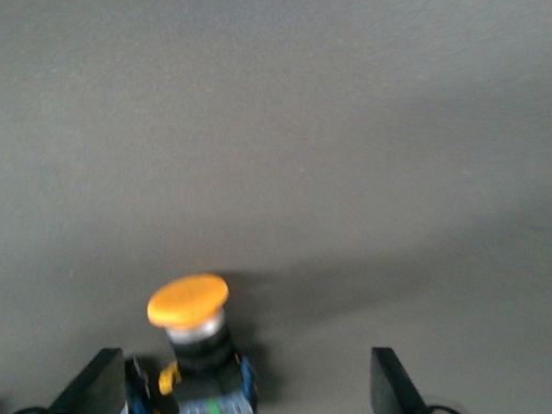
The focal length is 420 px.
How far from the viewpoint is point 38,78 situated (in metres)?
0.201

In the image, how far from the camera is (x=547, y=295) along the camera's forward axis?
0.712 ft

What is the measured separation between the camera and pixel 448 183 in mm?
206

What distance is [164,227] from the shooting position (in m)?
0.216

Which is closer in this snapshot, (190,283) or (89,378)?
(89,378)

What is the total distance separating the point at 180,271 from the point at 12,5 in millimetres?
150

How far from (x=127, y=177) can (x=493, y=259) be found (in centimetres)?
19.0

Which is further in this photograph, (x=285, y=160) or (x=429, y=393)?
(x=429, y=393)

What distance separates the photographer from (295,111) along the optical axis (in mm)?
201

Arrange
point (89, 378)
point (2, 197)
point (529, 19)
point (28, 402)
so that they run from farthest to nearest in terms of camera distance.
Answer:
point (28, 402) → point (2, 197) → point (529, 19) → point (89, 378)

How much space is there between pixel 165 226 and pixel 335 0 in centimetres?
13.5

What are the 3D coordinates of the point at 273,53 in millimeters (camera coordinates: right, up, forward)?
(-1, 71, 196)

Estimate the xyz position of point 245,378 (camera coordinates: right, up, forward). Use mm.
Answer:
(-16, -88, 213)

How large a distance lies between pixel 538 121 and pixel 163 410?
0.249 meters

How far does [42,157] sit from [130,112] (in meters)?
0.052

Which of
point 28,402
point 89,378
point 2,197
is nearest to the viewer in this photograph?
point 89,378

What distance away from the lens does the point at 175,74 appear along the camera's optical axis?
19.9cm

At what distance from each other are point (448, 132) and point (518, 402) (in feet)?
0.511

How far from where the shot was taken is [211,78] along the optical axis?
0.199 meters

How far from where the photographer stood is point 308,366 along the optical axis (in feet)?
0.756

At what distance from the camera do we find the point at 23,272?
22.3 cm

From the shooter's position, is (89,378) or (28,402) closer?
(89,378)

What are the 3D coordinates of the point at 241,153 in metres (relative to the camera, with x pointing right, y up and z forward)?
(-0.017, 0.026, 0.206)
